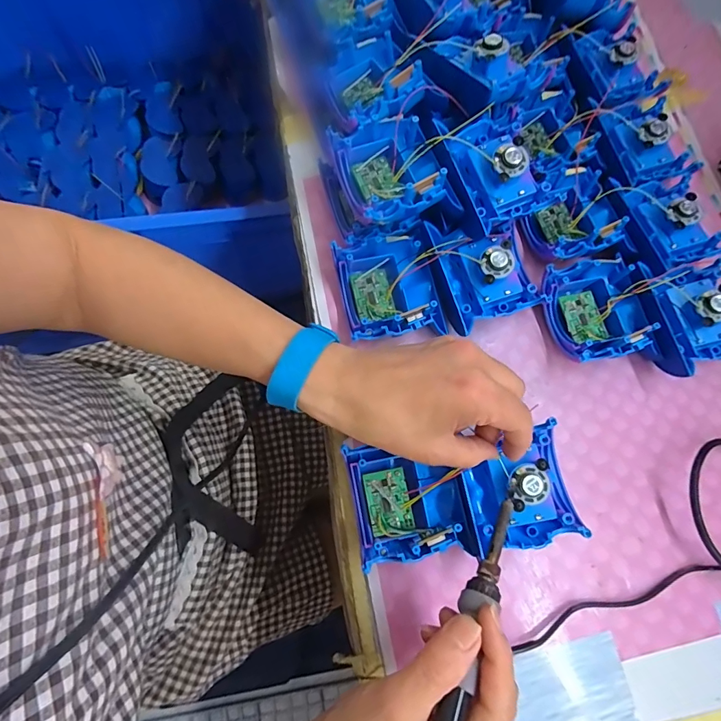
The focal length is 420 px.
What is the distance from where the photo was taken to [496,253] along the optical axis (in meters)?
0.331

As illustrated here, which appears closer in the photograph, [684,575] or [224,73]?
[684,575]

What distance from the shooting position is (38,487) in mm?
182

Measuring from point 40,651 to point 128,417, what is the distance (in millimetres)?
194

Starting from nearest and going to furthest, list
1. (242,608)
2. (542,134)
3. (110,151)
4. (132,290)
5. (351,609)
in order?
1. (132,290)
2. (351,609)
3. (542,134)
4. (242,608)
5. (110,151)

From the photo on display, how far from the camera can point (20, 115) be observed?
27.23 inches

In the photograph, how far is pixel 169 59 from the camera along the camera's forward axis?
0.737m

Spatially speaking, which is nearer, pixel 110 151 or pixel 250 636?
pixel 250 636

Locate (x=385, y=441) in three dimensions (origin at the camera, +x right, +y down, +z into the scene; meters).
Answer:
(0.014, 0.045, 0.236)

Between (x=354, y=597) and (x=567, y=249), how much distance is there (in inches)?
12.70

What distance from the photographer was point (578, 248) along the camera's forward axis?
0.347 metres

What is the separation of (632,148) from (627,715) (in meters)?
0.459

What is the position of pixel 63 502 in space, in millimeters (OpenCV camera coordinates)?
(-138, 66, 194)

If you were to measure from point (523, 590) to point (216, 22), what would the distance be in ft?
3.005

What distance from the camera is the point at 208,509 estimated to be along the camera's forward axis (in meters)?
0.394

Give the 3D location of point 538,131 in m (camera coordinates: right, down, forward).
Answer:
(0.168, -0.216, 0.396)

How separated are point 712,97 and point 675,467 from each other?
0.403 meters

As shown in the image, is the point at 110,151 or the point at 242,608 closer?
the point at 242,608

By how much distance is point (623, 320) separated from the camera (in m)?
0.356

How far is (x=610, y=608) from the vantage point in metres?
0.303

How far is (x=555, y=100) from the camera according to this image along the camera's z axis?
39.6 centimetres

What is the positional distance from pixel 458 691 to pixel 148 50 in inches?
37.68

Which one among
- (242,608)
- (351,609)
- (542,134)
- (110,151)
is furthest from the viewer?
(110,151)
